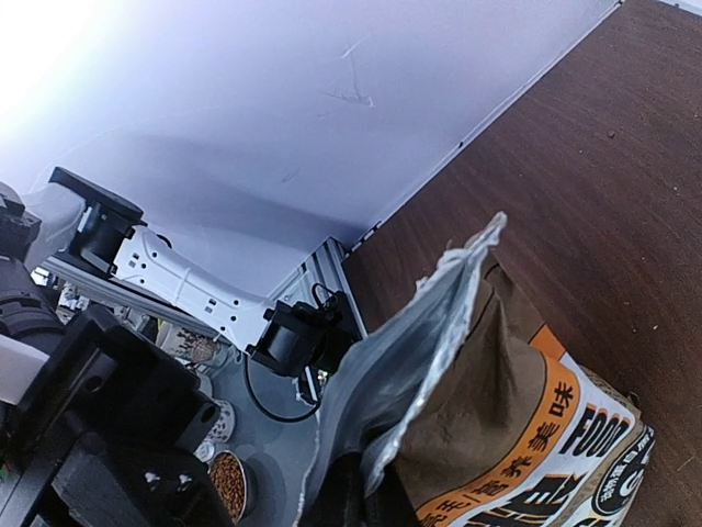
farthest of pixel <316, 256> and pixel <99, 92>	Pixel <316, 256>
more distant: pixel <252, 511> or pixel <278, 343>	Pixel <252, 511>
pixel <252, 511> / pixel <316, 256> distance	46.2 cm
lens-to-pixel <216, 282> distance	40.1 cm
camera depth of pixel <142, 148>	45.1 cm
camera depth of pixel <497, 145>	48.4 cm
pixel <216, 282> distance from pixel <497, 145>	41.2 cm
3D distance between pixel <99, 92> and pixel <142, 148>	10.5 cm
